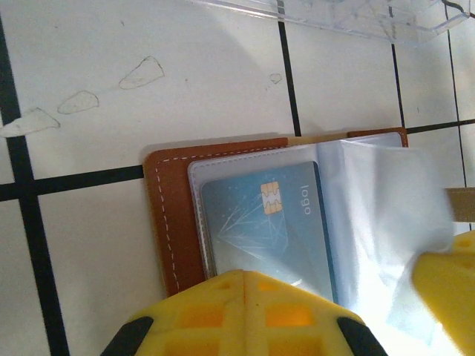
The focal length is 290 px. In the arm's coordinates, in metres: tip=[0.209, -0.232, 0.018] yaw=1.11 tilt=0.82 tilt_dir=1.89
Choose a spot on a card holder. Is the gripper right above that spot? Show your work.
Card holder: pixel (167, 223)
Spot straight below the gripper: (221, 279)
Offset right in the image ≈ -0.022 m
Offset up in the image ≈ 0.020 m
Image right, in the arm's axes = (cos(yaw), sin(yaw)) = (cos(1.11), sin(1.11)) = (0.445, 0.896)
Image up, in the arm's axes = (-sin(yaw), cos(yaw)) = (-0.896, 0.445)
Move = offset right × image right + offset up × image up = -0.022 × (0.445, 0.896) + 0.020 × (-0.896, 0.445) = (-0.028, -0.011) m
Goal = tip + move = (0.209, -0.232) + (-0.028, -0.011) = (0.181, -0.243) m
Distance to move = √((-0.028)² + (-0.011)²) = 0.030 m
Lined up (within 0.02 m)? 0.030 ≥ 0.02, so no
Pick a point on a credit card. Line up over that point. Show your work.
Credit card: pixel (260, 223)
Spot straight below the gripper: (221, 279)
Offset right in the image ≈ 0.013 m
Offset up in the image ≈ 0.019 m
Image right, in the arm's axes = (cos(yaw), sin(yaw)) = (cos(1.11), sin(1.11)) = (0.445, 0.896)
Image up, in the arm's axes = (-sin(yaw), cos(yaw)) = (-0.896, 0.445)
Move = offset right × image right + offset up × image up = 0.013 × (0.445, 0.896) + 0.019 × (-0.896, 0.445) = (-0.011, 0.020) m
Goal = tip + move = (0.209, -0.232) + (-0.011, 0.020) = (0.198, -0.212) m
Distance to move = √((-0.011)² + 0.020²) = 0.023 m
Lined up already (within 0.02 m)? 0.023 ≥ 0.02, so no
